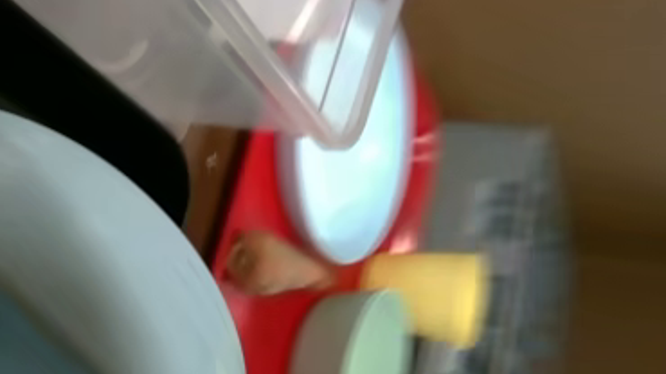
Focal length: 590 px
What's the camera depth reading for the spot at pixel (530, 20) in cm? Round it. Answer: 64 centimeters.
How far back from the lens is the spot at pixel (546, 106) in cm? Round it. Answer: 77 centimeters.
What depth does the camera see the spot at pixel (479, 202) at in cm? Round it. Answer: 59 centimeters.
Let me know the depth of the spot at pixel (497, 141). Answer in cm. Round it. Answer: 61 centimeters.
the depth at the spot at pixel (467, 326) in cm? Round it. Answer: 46 centimeters.
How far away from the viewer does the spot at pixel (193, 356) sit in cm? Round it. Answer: 8 centimeters.
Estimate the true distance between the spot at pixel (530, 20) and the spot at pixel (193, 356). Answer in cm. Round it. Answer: 63 centimeters.
